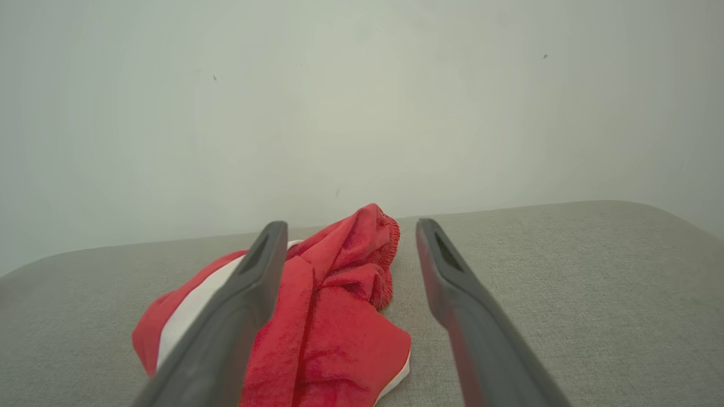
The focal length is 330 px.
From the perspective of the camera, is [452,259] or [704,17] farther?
[704,17]

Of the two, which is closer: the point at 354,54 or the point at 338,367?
the point at 338,367

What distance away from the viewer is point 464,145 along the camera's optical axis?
594 mm

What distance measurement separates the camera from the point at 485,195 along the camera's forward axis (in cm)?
62.0

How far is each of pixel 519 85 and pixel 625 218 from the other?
0.909 ft

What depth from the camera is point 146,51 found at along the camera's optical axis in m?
0.595

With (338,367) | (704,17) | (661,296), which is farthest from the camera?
(704,17)

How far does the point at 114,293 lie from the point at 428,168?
51.9cm

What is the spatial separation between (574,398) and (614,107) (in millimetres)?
550

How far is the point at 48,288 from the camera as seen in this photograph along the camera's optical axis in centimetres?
42.4

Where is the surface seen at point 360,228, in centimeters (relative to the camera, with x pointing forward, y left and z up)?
(26.2, 0.0, -2.1)

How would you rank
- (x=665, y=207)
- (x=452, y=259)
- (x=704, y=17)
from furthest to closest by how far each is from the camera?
(x=665, y=207)
(x=704, y=17)
(x=452, y=259)

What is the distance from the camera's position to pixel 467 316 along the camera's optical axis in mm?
74

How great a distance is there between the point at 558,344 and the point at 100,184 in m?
0.865

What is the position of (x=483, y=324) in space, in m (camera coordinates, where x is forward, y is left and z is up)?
(0.070, -0.028, -0.027)

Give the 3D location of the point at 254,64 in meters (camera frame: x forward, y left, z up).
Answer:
(0.585, 0.188, 0.246)

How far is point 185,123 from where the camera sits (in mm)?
631

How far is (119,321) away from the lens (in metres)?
0.325

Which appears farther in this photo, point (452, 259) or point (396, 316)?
point (396, 316)

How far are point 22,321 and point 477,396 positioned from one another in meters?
0.524

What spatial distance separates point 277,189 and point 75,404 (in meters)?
0.462

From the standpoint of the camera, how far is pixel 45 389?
25.5cm

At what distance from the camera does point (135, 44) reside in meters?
0.593
